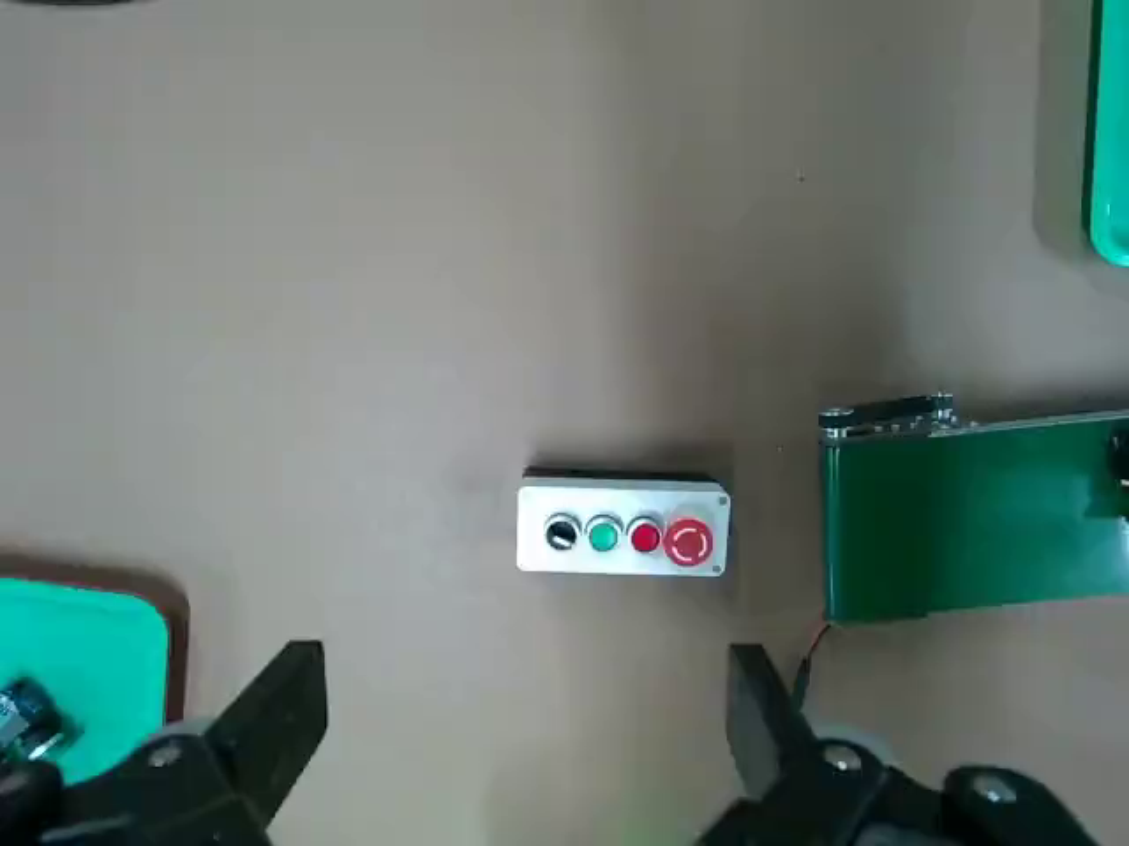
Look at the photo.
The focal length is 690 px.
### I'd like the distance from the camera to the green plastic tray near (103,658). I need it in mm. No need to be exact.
617

